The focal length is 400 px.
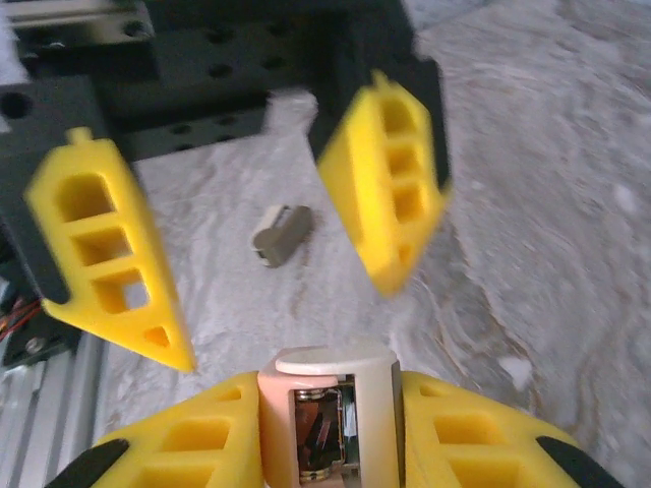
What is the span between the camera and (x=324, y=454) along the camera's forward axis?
7.4cm

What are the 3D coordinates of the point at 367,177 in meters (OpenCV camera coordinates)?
(0.012, -0.020, 0.118)

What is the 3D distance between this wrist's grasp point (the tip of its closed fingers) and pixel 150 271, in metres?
0.052

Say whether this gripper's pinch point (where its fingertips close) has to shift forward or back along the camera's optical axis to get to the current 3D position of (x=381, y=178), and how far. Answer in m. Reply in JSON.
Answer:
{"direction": "forward", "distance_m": 0.020}

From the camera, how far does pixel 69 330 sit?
0.362 metres

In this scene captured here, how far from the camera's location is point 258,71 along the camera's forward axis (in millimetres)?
121

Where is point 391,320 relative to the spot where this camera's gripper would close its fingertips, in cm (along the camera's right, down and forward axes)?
(4.7, 2.2, 20.4)

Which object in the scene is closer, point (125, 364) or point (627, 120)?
point (125, 364)

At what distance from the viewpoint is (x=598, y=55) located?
0.458 meters

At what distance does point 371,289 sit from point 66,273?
0.828 ft

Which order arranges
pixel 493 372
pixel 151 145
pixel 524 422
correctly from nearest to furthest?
pixel 524 422, pixel 151 145, pixel 493 372

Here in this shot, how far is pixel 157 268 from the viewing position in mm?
96

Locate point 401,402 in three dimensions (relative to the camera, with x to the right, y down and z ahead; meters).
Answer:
(0.014, 0.030, 0.076)

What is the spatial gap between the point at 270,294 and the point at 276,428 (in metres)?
0.277

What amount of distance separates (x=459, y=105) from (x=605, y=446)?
0.369 meters

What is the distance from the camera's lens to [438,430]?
70 millimetres

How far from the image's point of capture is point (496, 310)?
11.07 inches

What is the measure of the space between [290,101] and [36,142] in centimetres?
52.5

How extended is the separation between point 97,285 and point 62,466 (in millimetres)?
283

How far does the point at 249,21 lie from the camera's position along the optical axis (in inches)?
3.88

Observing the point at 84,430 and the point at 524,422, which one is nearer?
the point at 524,422

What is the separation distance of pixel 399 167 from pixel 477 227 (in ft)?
0.781

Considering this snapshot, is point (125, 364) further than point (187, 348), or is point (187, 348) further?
point (125, 364)

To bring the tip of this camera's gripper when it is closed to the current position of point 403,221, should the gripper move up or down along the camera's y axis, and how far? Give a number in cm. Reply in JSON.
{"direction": "up", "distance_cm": 4.3}

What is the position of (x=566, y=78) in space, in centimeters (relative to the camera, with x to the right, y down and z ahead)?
(27.0, -18.7, 44.3)

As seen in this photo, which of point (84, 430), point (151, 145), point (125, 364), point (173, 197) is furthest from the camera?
point (173, 197)

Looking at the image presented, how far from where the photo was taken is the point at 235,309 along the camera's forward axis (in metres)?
0.343
